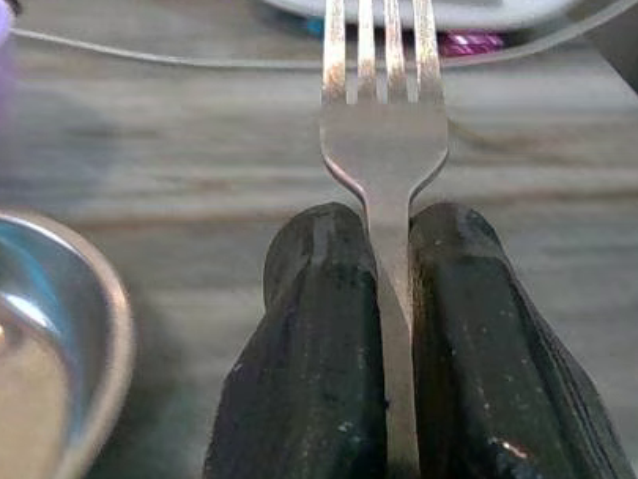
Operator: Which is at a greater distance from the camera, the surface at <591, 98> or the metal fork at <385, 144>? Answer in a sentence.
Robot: My answer is the surface at <591, 98>.
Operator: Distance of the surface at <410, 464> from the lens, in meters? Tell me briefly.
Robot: 0.077 m.
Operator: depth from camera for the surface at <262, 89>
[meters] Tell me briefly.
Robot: Roughly 0.352 m from the viewpoint.
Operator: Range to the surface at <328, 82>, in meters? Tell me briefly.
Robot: Somewhere near 0.129 m.
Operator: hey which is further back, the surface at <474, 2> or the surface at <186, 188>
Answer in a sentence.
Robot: The surface at <474, 2> is further.
